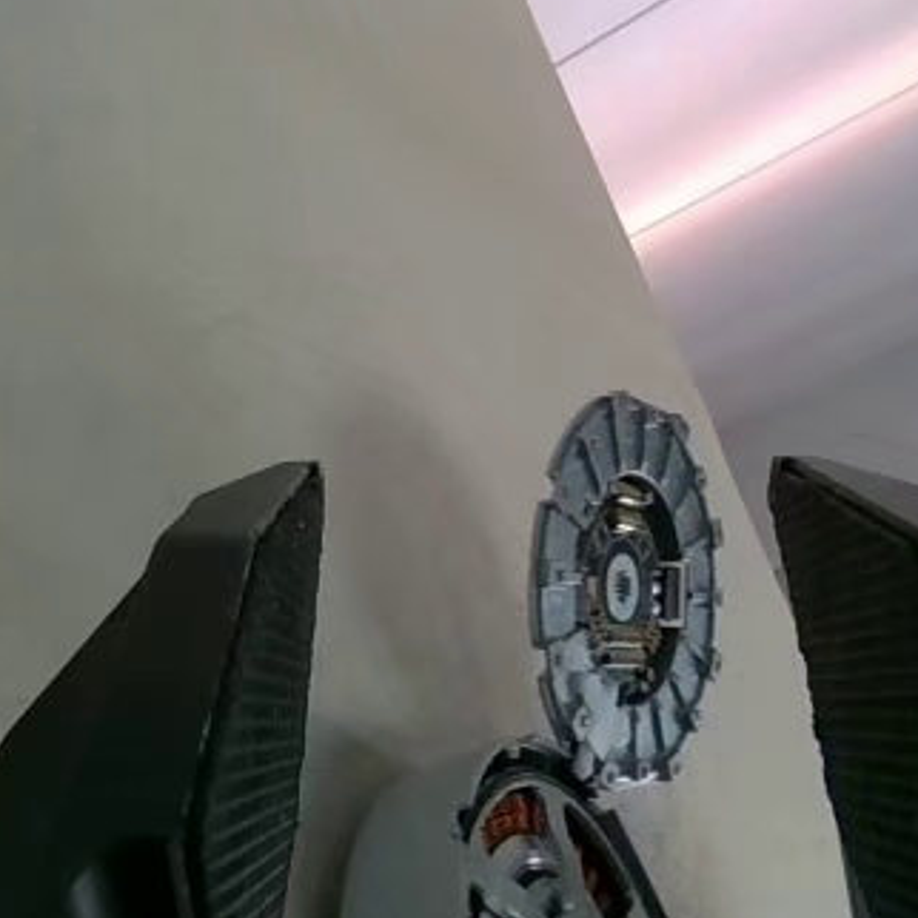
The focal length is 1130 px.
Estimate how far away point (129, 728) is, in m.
0.07
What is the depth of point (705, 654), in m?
0.30
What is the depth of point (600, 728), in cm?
25.4
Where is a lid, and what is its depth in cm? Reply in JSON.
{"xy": [625, 531], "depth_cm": 27.5}
